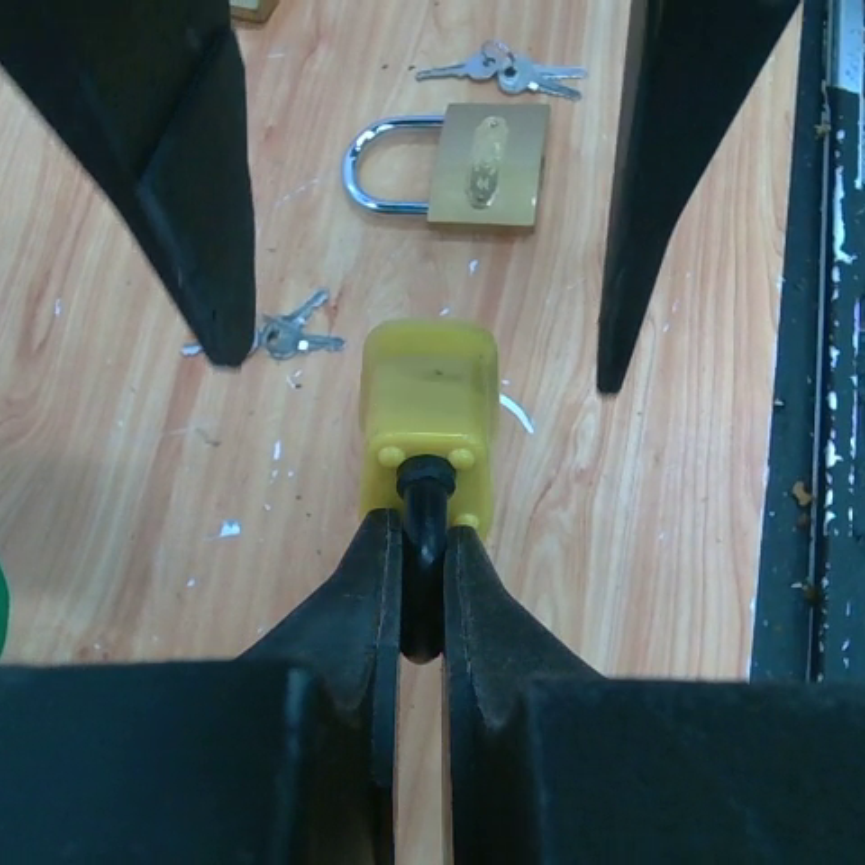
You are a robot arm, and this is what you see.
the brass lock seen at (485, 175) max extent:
10.1 centimeters
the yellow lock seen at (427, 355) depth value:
15.2 centimeters
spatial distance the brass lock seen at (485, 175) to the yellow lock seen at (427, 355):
23.4 centimeters
